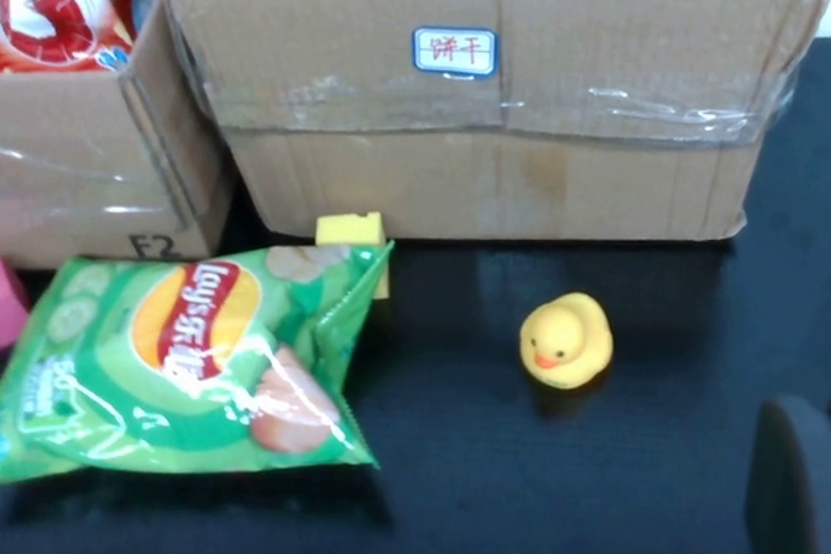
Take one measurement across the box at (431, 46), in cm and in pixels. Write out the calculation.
Physical size ~ 28.1 cm
Edges: (187, 46), (808, 46)
Size in the image = 808 - 187 = 621 px
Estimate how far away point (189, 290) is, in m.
0.43
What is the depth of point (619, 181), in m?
0.48
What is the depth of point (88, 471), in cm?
44.8
